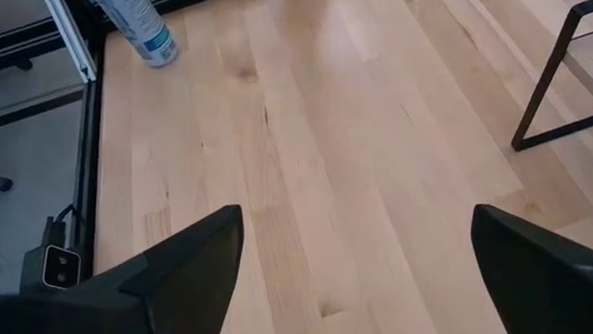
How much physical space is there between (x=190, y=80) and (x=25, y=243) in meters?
1.345

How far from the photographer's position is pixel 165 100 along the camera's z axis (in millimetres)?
555

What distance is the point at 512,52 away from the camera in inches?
18.10

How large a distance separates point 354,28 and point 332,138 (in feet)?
0.625

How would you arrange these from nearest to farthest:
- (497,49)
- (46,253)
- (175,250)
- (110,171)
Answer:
(175,250) < (46,253) < (497,49) < (110,171)

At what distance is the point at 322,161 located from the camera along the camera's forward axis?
1.455 ft

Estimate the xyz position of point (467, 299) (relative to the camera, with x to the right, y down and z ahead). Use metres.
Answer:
(0.155, 0.120, 0.338)

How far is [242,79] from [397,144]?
0.790 feet

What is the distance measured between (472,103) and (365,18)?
0.688 ft

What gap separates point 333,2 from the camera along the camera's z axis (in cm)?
57.9

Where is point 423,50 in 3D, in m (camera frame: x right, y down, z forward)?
(0.168, -0.153, 0.492)

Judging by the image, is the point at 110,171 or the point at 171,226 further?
the point at 110,171

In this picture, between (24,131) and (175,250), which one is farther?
(24,131)

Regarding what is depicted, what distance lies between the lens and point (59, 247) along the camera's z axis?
1.366ft

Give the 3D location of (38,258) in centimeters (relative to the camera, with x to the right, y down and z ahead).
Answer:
(-25.6, 9.1, 39.6)

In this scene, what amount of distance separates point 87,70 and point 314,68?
0.354 m

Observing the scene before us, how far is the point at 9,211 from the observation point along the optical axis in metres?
1.604

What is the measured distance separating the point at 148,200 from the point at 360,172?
25.6 centimetres

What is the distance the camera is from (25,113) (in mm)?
1894

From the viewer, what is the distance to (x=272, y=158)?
461 mm

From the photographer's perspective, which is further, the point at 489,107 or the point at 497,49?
the point at 497,49

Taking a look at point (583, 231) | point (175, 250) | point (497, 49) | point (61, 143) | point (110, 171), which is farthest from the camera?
point (61, 143)

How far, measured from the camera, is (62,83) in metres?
1.947
